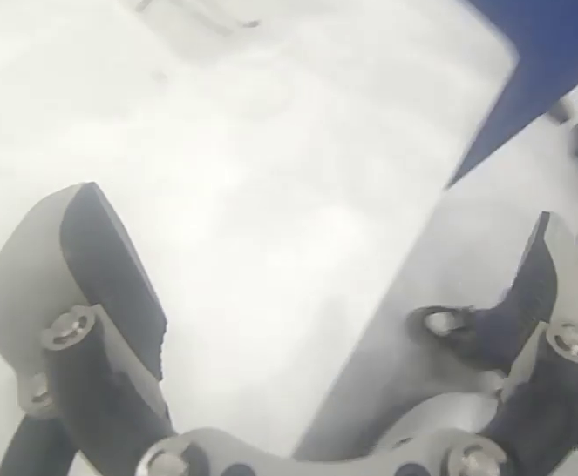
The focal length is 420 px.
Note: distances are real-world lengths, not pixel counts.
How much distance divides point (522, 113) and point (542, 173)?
1.386 metres

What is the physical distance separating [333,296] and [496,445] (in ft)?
0.657

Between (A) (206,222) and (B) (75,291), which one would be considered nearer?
(B) (75,291)

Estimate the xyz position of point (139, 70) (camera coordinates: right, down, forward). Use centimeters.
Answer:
(-10.1, -11.2, 28.0)

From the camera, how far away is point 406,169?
1.120 feet

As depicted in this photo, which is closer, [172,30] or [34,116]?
[34,116]

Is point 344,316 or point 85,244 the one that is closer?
point 85,244

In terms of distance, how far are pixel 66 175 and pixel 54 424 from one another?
181 mm

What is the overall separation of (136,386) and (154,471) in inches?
0.80

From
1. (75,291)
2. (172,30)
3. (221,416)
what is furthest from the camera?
(172,30)

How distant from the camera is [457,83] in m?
0.447

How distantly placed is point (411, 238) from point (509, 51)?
447 mm

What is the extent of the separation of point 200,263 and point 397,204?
0.524 feet

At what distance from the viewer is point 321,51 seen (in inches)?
14.57

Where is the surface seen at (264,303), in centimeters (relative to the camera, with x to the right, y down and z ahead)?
(-1.3, 3.6, 24.3)

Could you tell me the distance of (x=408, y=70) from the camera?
1.362 ft

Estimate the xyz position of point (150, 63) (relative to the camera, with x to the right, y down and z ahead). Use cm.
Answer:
(-9.6, -12.1, 28.7)

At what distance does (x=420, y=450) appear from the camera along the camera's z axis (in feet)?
0.208

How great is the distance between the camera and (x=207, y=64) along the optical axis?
307 millimetres

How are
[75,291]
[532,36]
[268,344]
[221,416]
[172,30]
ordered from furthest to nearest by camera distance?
1. [532,36]
2. [172,30]
3. [268,344]
4. [221,416]
5. [75,291]

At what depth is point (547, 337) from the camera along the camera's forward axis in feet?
0.258

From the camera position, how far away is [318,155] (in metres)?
0.310

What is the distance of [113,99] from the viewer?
0.866 feet
